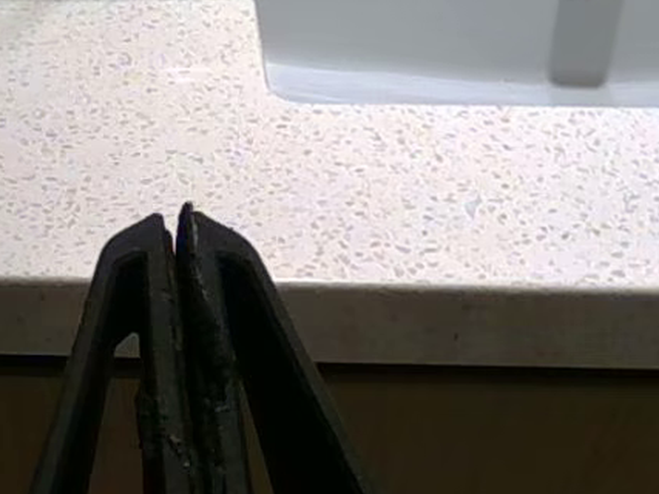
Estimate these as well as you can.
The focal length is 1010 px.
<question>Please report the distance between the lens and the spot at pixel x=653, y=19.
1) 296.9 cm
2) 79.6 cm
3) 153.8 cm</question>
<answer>2</answer>
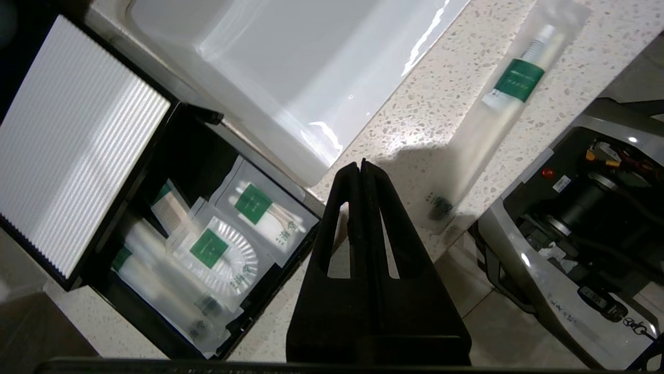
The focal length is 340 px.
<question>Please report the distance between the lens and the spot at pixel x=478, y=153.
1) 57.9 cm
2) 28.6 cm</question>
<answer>2</answer>
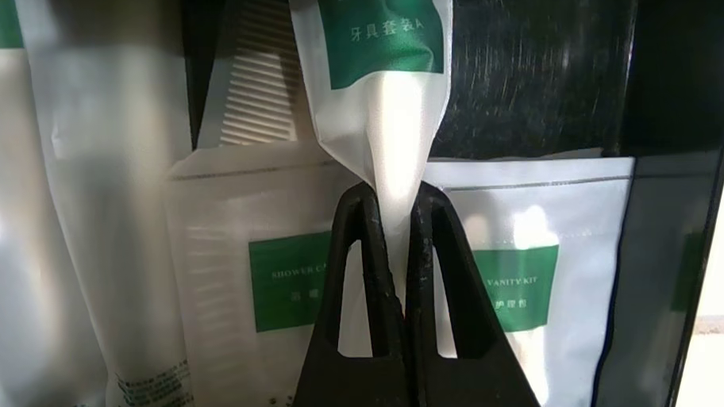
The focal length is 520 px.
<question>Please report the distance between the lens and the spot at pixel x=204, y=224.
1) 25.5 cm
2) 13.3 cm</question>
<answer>2</answer>
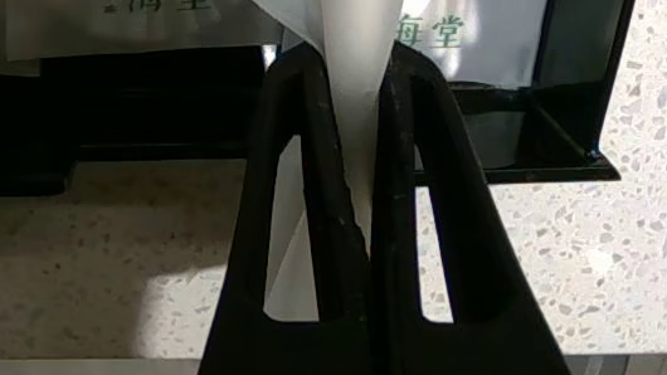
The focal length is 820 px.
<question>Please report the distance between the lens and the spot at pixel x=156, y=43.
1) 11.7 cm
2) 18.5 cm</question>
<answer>2</answer>
